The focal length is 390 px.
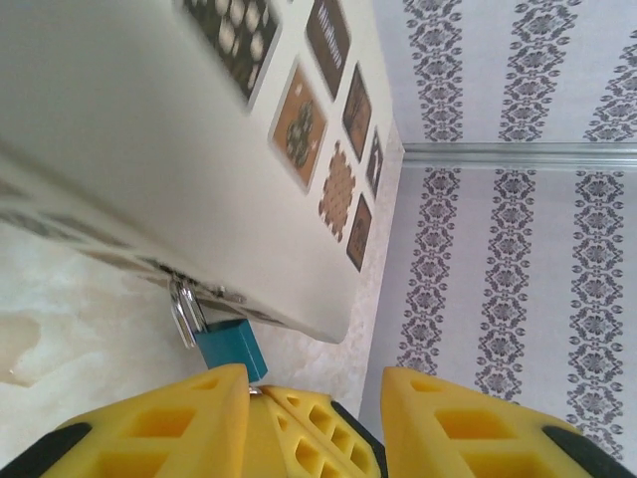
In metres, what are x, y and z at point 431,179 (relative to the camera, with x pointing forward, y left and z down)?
(0.799, -0.244, -0.128)

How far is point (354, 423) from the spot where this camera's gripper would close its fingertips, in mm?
99

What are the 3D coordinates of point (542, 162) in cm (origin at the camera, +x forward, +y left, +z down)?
(72.4, -43.1, -14.8)

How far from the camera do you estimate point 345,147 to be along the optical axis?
19.9cm

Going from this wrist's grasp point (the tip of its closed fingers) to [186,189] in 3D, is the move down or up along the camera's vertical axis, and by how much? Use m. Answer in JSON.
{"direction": "up", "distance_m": 0.047}

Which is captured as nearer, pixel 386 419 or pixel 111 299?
pixel 386 419

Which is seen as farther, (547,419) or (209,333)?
(209,333)

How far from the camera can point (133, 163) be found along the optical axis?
83 mm

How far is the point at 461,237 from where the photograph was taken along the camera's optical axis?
0.743 m

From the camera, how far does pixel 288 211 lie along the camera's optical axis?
149 mm

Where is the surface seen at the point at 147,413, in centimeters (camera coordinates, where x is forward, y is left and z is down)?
(7.1, 3.0, 3.1)

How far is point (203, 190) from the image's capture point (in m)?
0.104

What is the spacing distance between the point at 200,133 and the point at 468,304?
0.691 meters

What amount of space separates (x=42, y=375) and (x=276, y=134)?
13.2 centimetres

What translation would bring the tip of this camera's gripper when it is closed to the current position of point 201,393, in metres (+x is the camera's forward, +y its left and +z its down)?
(-0.018, 0.022, -0.005)

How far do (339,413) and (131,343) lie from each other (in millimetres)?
107

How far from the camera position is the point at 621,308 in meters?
0.621

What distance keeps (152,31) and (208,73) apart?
1.9 cm

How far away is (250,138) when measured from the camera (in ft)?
0.396

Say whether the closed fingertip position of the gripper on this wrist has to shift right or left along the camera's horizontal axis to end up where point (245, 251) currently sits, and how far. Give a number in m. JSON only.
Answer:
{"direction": "left", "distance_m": 0.022}

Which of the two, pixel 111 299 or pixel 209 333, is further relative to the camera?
pixel 111 299

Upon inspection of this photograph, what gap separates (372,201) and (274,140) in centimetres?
13.3

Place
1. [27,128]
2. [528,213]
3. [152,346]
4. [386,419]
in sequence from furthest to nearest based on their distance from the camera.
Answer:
[528,213] → [152,346] → [386,419] → [27,128]

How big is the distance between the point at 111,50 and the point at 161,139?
2.0 cm

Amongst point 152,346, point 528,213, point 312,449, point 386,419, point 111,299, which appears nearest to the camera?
point 386,419

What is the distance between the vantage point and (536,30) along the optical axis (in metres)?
0.505

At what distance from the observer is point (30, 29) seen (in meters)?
0.062
